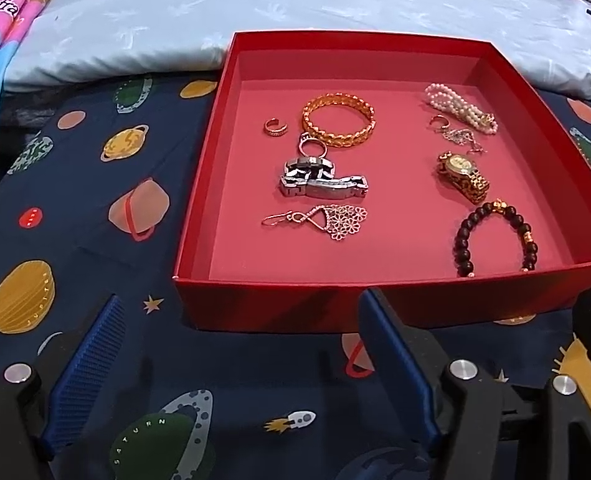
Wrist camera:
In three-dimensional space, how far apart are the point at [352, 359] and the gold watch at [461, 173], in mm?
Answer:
139 mm.
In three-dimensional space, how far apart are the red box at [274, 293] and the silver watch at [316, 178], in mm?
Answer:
106 mm.
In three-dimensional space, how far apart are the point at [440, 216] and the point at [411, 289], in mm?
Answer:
99 mm.
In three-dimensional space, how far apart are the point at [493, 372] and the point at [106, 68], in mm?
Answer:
385 mm.
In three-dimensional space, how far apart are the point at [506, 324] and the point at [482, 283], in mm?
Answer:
57 mm.
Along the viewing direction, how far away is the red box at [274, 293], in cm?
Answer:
15 cm.
